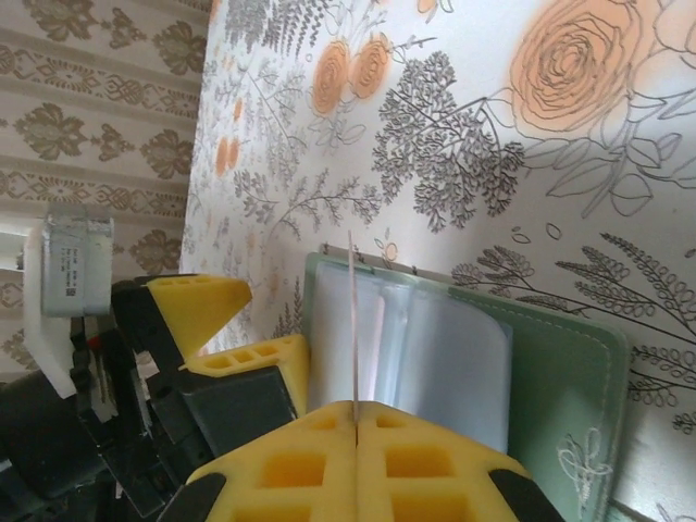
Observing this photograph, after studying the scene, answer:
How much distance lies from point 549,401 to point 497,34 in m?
0.113

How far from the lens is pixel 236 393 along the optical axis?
0.164 m

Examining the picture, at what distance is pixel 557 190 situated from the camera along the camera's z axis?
11.5cm

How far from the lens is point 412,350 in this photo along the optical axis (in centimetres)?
15.4

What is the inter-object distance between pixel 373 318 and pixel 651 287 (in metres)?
0.100

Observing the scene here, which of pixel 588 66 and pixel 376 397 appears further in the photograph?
pixel 376 397

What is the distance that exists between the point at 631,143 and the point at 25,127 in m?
0.625

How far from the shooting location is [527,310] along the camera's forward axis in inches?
4.67

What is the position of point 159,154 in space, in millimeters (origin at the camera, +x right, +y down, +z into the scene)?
(-266, -147, 586)

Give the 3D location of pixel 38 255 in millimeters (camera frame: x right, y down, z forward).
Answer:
(-120, -2, 161)

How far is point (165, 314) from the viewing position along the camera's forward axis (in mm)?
259

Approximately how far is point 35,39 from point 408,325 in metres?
0.584

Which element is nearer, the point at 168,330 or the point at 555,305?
the point at 555,305

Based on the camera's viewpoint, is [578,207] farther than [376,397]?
No

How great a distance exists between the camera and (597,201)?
10.6cm

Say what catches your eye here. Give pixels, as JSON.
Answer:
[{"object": "stacked clear sleeves", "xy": [435, 348]}]

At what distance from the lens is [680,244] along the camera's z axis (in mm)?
90

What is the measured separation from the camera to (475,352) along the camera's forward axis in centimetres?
12.8
